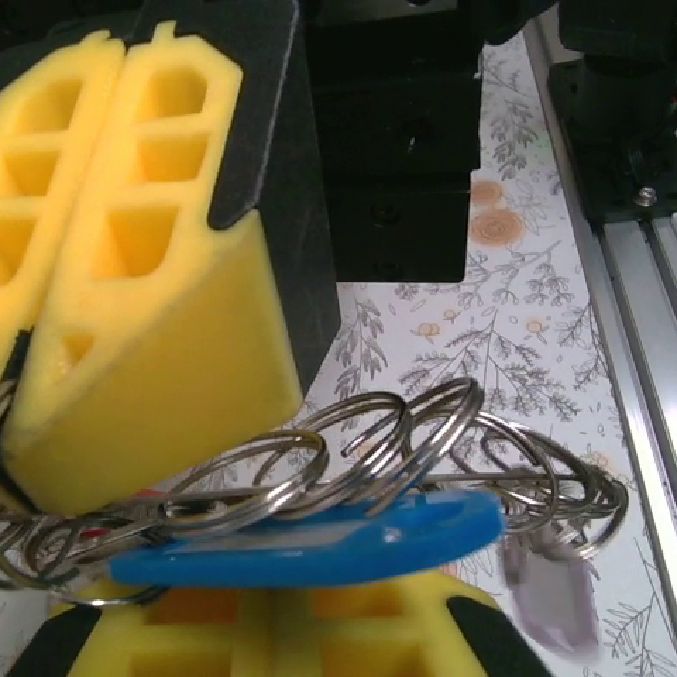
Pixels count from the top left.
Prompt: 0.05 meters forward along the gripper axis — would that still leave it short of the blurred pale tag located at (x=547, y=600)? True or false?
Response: true

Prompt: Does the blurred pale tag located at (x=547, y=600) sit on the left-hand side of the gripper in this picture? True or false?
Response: false

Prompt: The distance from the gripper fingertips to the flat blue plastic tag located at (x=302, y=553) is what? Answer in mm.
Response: 40

